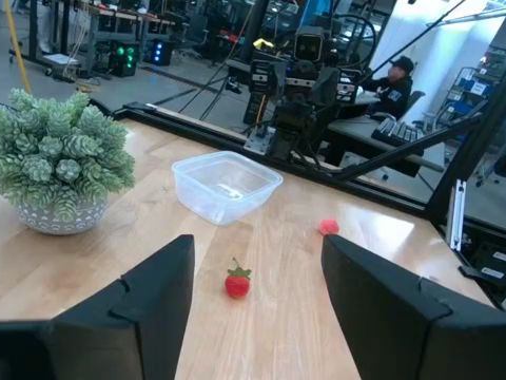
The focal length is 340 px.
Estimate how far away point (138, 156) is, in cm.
61.5
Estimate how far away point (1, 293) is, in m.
0.288
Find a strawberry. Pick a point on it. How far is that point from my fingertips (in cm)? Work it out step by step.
Where the fingertips would meet: pixel (262, 253), depth ≈ 11.0 cm
Strawberry: pixel (238, 284), depth ≈ 36.3 cm
Ahead = object depth − fingertip depth = 36.3 − 11.0 = 25.3 cm
Right of the fingertips ≈ -0.1 cm
Down from the fingertips ≈ 7.8 cm
Distance = √(ahead² + right² + down²) = √(25.3² + (-0.1)² + 7.8²) = 26.5 cm
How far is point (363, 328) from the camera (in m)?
0.080
